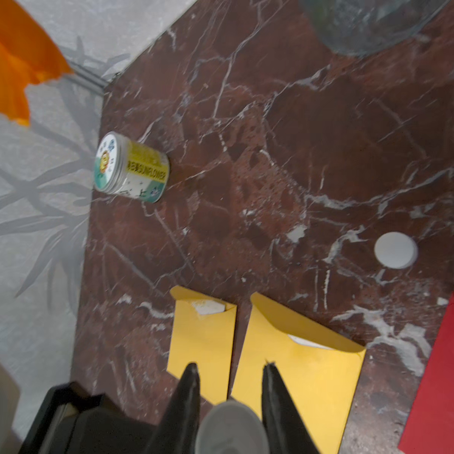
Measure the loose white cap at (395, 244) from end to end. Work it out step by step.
Actual size ~ 2.4 cm
Edge pixels: (395, 232), (395, 268)
Apparent size = 268 - 232 = 36 px
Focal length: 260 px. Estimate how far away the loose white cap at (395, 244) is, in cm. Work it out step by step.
Distance from the camera = focal length * actual size / apparent size = 260 * 2.4 / 36 = 17.3 cm
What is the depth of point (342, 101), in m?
0.238
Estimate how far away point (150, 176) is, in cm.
38.8
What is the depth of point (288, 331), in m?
0.211
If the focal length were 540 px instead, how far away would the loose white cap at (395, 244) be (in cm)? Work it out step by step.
Distance from the camera = focal length * actual size / apparent size = 540 * 2.4 / 36 = 36.0 cm
